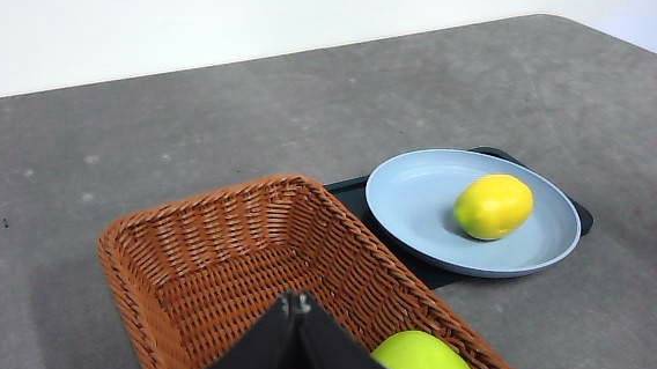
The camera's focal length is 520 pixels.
> If a ripple spread out evenly in all directions from the camera, which object would it pass first, the yellow-green fruit at (419, 358) or the lemon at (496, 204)? Return JSON.
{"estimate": "the yellow-green fruit"}
> A caption banner slides in from one edge of the photo. From which edge, top or bottom, must it come to cover the lemon before the yellow-green fruit at (419, 358)? Return JSON.
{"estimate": "top"}
> Tapping the lemon on its left edge sends it which way, toward the centre or away from the centre of the image? Return JSON.
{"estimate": "away from the centre"}
> Does the left half of the photo contain less or more of the lemon than the right half? Return JSON.
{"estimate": "less"}
